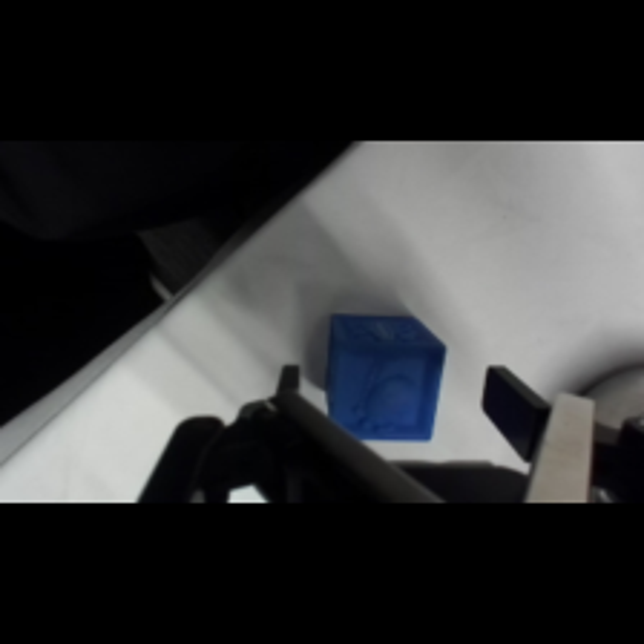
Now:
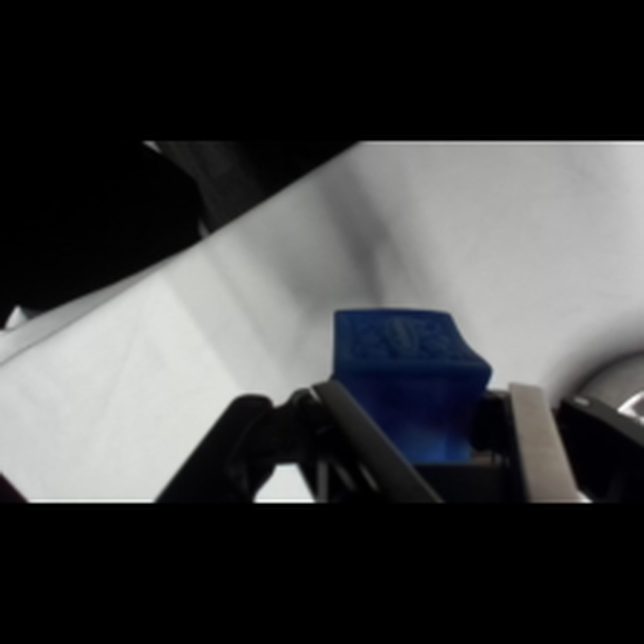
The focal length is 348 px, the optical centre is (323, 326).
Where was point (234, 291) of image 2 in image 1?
[171, 401]
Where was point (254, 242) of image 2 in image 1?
[180, 346]
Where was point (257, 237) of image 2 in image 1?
[182, 340]
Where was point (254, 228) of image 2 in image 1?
[176, 331]
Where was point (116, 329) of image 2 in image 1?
[47, 469]
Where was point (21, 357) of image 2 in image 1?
out of view
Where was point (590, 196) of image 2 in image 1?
[526, 229]
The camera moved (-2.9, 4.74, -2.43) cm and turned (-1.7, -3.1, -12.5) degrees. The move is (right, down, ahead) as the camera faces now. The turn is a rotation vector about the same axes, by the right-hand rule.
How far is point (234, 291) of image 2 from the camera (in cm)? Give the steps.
Match in image 1: (171, 401)
Lens distortion: small
With the camera's turn undone = (171, 401) rotated by (1.7, 3.1, 12.5) degrees = (182, 357)
Shift in y = 357 - 291 = 66 px
Pixels from centre = 357 - 326 = 31 px
Depth = (focal length * move down - pixels from centre * move ahead) / shift = (348 * 4.74 - 31 * (-2.43)) / 66 = (1649.52 - (-75.33)) / 66 = 1724.85 / 66 = 26.1 cm
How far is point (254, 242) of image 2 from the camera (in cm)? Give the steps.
Match in image 1: (180, 346)
Lens distortion: small
With the camera's turn undone = (180, 346) rotated by (1.7, 3.1, 12.5) degrees = (202, 307)
Shift in y = 307 - 242 = 65 px
Pixels from centre = 307 - 326 = -19 px
Depth = (focal length * move down - pixels from centre * move ahead) / shift = (348 * 4.74 - (-19) * (-2.43)) / 65 = (1649.52 - 46.17) / 65 = 1603.35 / 65 = 24.7 cm
